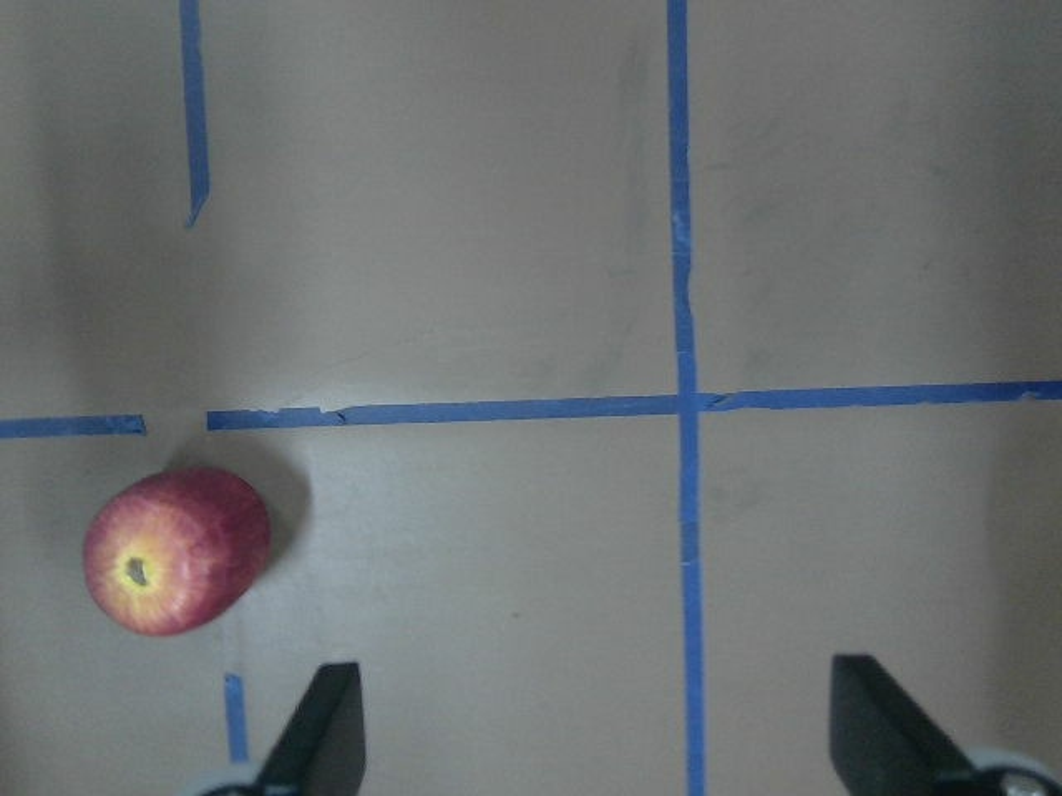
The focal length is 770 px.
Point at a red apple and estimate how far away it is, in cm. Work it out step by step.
Pixel: (178, 543)
Endpoints: (123, 493), (232, 602)
Apparent size = √((232 - 123)² + (602 - 493)²) = 154 px
Real size ≈ 7.0 cm
Distance = focal length · real size / apparent size = 770 · 7.0 / 154 = 35.0 cm
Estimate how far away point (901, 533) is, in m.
0.404
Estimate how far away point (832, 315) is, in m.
0.395
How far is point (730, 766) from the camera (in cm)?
41.5
